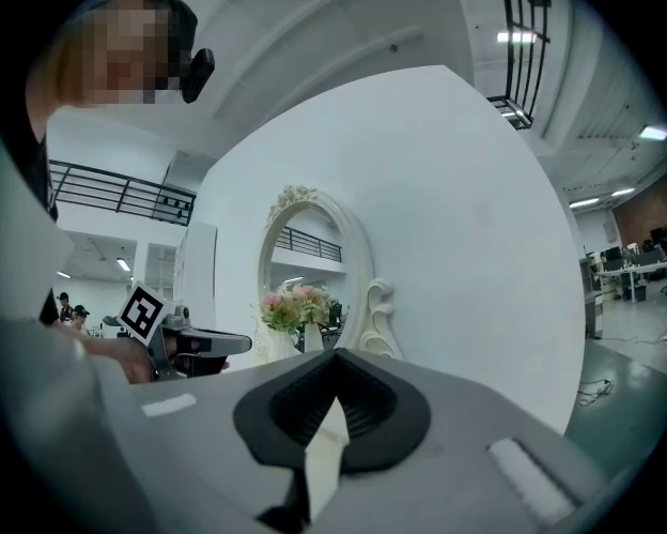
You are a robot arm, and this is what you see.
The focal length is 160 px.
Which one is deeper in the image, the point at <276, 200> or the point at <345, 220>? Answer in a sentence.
The point at <276, 200> is the farther one.
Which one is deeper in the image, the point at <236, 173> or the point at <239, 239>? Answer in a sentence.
The point at <236, 173> is the farther one.
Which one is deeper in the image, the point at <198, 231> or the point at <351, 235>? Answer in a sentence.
The point at <198, 231> is the farther one.
